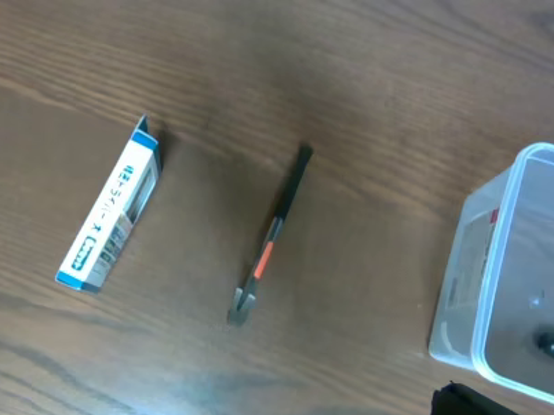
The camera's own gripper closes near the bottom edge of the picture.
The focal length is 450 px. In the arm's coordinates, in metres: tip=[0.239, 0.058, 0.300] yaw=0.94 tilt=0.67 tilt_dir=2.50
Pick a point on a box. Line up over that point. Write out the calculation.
Box: pixel (130, 185)
Where the gripper would land: (205, 361)
Offset right in the picture ≈ -0.061 m
Offset up in the picture ≈ 0.136 m
Picture right, in the arm's axes = (cos(yaw), sin(yaw)) = (cos(0.94), sin(0.94)) = (0.590, 0.808)
Picture up, in the arm's axes = (-sin(yaw), cos(yaw)) = (-0.808, 0.590)
Move = offset right * picture right + offset up * picture up = -0.061 * (0.590, 0.808) + 0.136 * (-0.808, 0.590) = (-0.146, 0.031) m
Goal = tip + move = (0.239, 0.058) + (-0.146, 0.031) = (0.093, 0.089) m
Length of the move = sqrt((-0.146)^2 + 0.031^2) = 0.149 m
Lined up before moving (within 0.02 m)? 0.149 >= 0.02, so no
